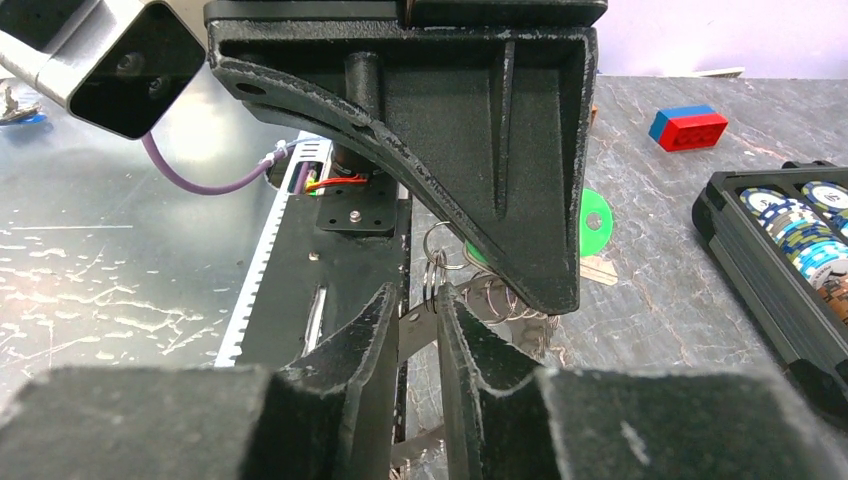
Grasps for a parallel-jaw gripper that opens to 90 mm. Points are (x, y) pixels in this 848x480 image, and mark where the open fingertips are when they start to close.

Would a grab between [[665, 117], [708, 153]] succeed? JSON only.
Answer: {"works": true}

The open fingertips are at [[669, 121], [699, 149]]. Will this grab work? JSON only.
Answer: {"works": true}

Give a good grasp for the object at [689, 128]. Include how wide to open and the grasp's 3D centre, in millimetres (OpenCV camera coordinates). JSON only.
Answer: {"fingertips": [[655, 140], [722, 138]], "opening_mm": 82, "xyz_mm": [304, -115, 487]}

